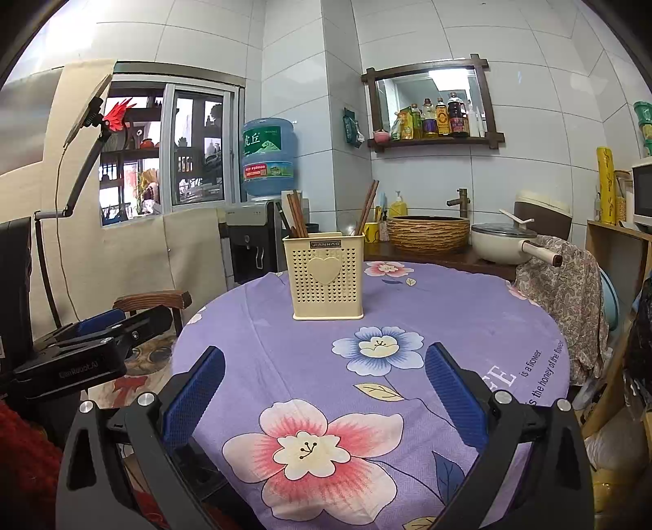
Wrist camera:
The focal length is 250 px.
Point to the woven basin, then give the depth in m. (428,235), 0.90 metres
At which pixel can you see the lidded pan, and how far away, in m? (505,243), 0.68 metres
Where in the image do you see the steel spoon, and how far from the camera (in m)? Steel spoon not found
